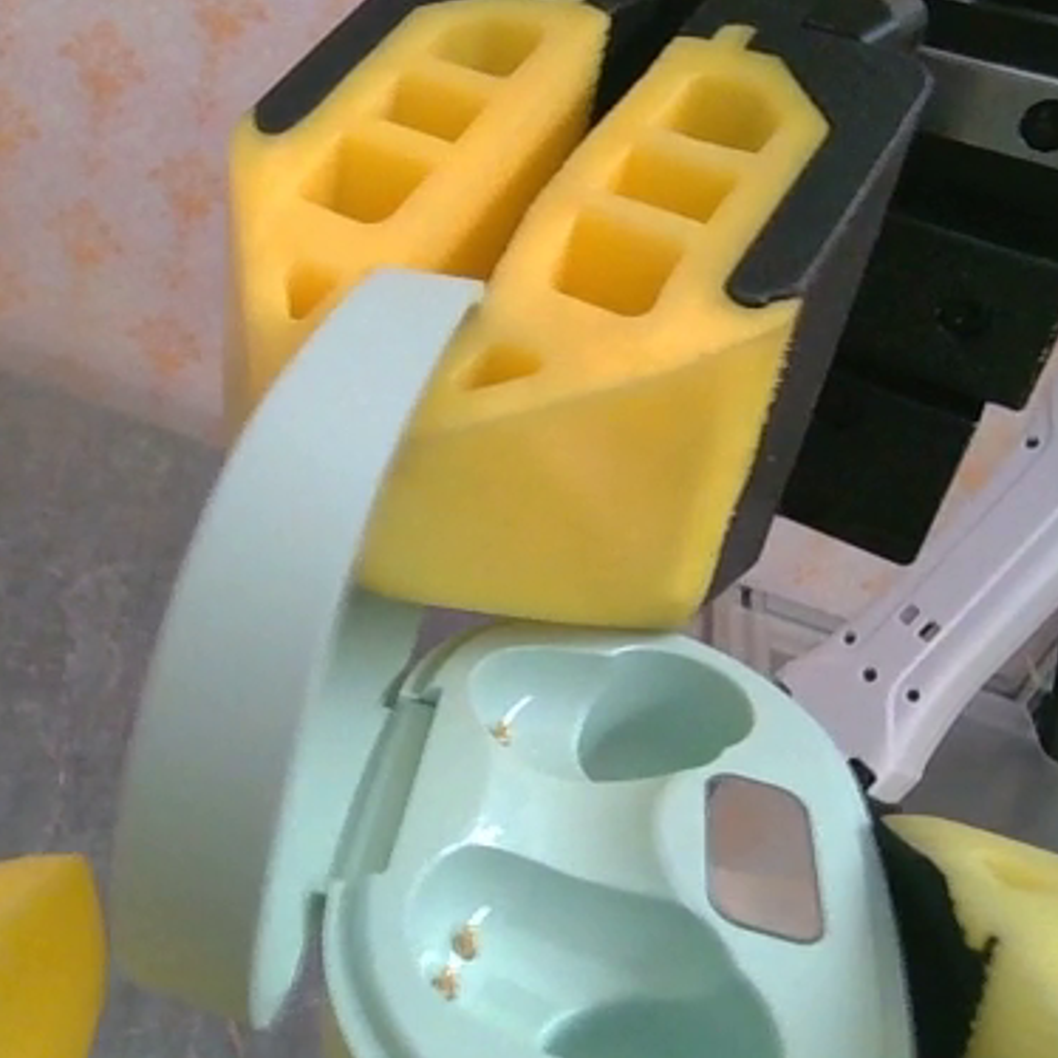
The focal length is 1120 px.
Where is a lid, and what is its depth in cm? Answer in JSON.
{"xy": [275, 663], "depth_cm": 7.1}
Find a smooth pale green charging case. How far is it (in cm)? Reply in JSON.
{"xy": [575, 855], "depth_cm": 8.1}
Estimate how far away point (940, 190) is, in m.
0.136
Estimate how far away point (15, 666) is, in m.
0.577
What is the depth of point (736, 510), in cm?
10.0
